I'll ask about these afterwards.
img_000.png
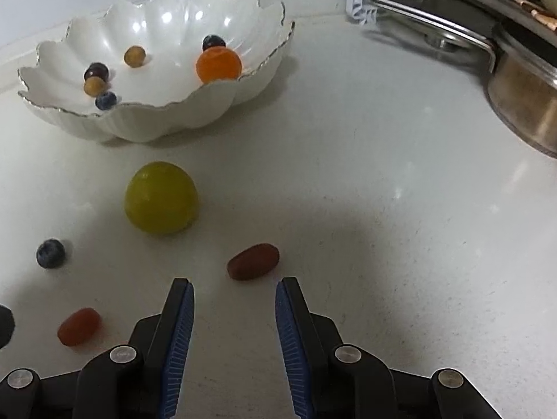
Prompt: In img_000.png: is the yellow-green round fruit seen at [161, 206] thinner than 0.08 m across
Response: yes

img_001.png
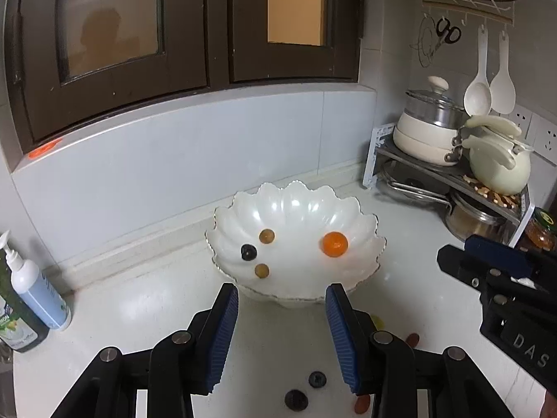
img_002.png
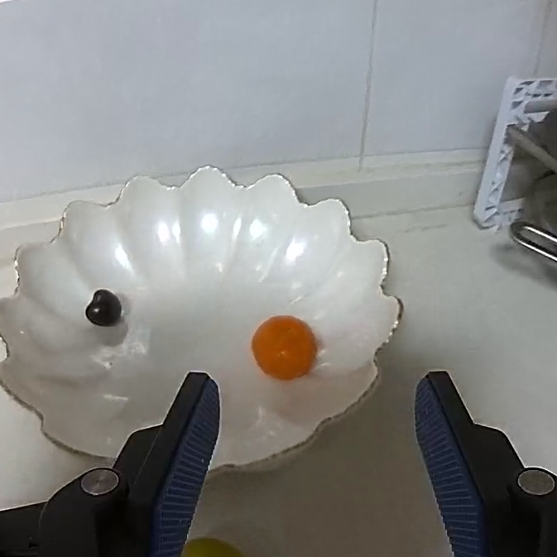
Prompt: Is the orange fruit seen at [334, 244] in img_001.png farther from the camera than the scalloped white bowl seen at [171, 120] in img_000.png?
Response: yes

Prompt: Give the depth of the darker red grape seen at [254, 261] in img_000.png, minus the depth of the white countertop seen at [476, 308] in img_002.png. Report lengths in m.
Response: -0.222

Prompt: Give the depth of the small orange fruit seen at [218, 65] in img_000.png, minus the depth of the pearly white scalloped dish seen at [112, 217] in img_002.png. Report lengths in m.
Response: -0.092

